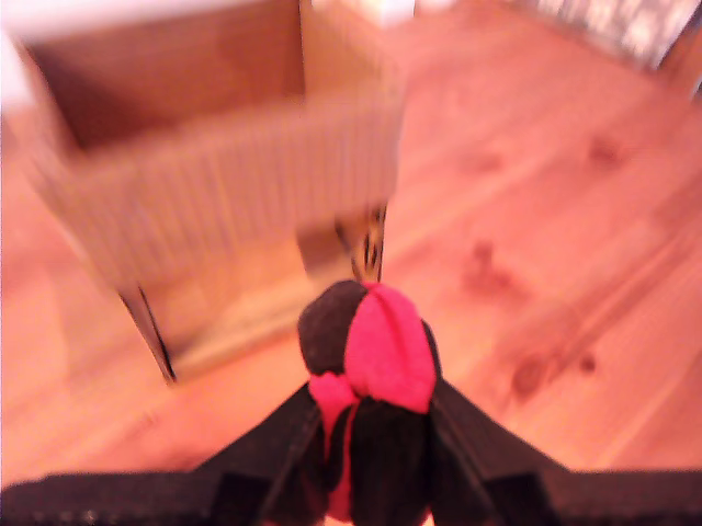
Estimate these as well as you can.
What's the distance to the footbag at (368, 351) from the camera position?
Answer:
around 98 millimetres
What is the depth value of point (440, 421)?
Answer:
around 95 millimetres
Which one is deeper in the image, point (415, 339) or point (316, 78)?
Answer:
point (316, 78)
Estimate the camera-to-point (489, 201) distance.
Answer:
around 426 millimetres
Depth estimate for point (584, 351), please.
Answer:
around 340 millimetres
